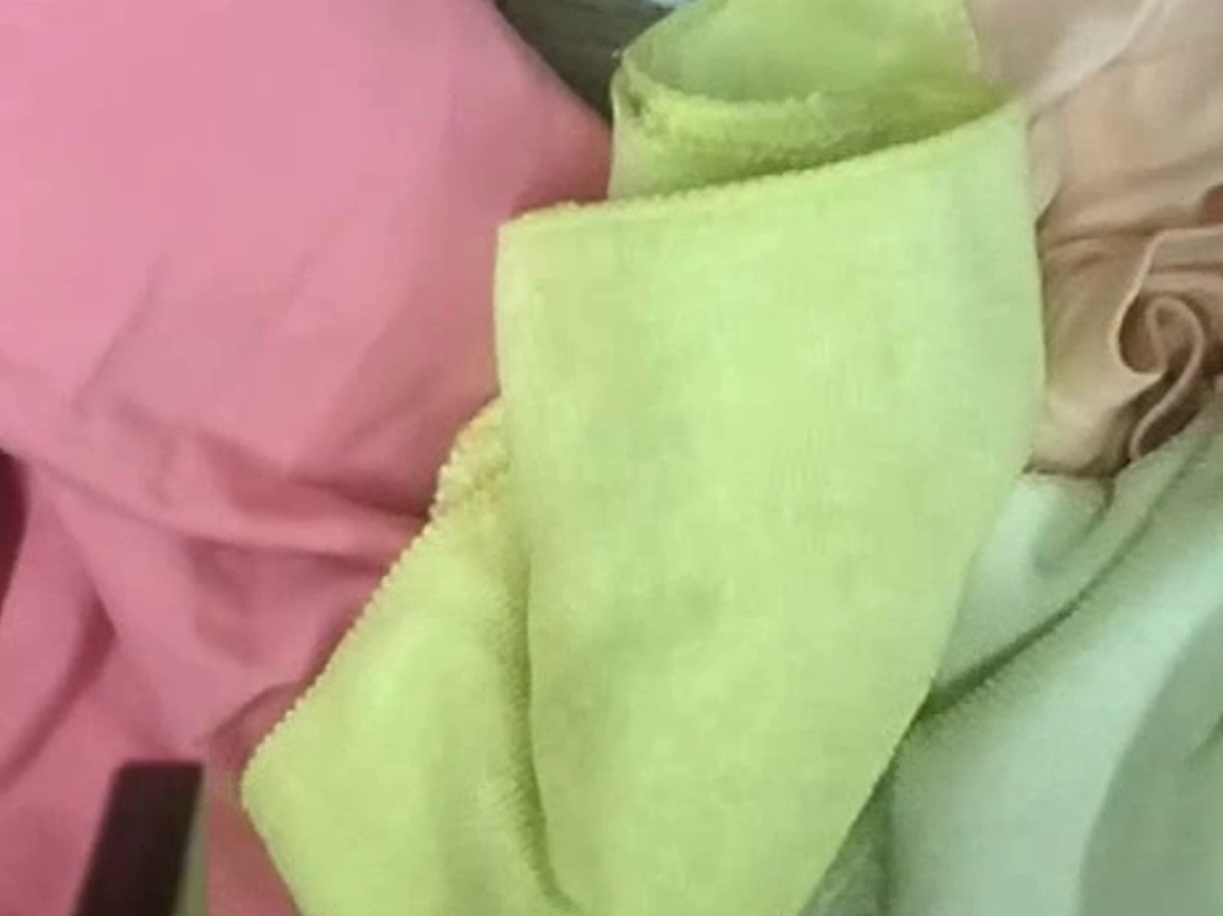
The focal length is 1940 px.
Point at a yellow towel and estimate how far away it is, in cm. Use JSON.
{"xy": [577, 758], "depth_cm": 32.8}
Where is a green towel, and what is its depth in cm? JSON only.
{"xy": [1176, 611], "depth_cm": 33.3}
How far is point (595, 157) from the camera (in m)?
0.336
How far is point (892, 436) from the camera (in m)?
0.305
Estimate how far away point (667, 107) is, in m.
0.307
